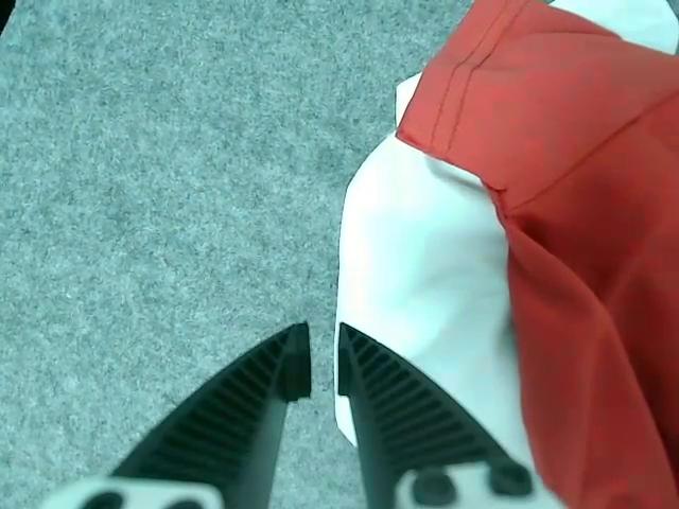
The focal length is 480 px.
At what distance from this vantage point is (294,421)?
22.8 cm

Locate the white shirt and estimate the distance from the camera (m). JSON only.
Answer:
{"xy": [424, 275], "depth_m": 0.168}

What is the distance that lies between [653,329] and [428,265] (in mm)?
68

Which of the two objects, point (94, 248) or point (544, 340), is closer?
point (544, 340)

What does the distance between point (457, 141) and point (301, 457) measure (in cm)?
16.2

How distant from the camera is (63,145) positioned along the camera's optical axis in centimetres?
24.7

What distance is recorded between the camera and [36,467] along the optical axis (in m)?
0.255

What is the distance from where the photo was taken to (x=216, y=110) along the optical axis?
0.757ft

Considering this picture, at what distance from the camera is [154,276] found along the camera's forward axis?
0.239 metres

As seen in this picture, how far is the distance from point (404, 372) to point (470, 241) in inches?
2.79

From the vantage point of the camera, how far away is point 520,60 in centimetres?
16.0

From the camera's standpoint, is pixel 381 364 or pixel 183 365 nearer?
pixel 381 364

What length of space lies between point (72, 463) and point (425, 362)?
0.670ft

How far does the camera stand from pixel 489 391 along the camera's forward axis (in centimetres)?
15.2

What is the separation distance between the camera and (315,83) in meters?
0.222

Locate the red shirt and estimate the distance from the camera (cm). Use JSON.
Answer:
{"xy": [573, 160], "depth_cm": 14.3}

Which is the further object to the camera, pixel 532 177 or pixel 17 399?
pixel 17 399

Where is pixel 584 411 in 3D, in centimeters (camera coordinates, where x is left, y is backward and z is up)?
(-6.3, -12.4, -4.0)

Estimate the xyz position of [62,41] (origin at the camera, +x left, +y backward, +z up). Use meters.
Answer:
(0.141, -0.245, 0.109)
